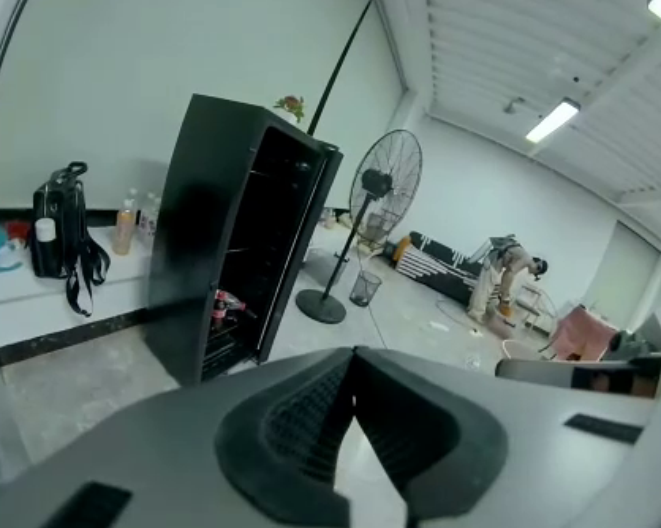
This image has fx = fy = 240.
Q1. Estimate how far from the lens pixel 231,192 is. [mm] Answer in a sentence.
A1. In camera coordinates, pixel 231,192 has a depth of 582 millimeters.

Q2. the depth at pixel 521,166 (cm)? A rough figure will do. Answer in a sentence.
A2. Looking through the camera, pixel 521,166 is about 310 centimeters away.

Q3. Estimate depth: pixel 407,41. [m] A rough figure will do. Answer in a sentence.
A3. From the viewpoint of this photo, pixel 407,41 is 1.80 meters away.

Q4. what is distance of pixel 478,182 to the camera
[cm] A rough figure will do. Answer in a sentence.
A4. From where the picture was taken, pixel 478,182 is about 341 centimeters away.

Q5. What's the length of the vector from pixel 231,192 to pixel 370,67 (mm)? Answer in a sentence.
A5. The distance from pixel 231,192 to pixel 370,67 is 2236 millimeters.

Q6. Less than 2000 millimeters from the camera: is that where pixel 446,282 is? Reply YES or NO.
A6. NO

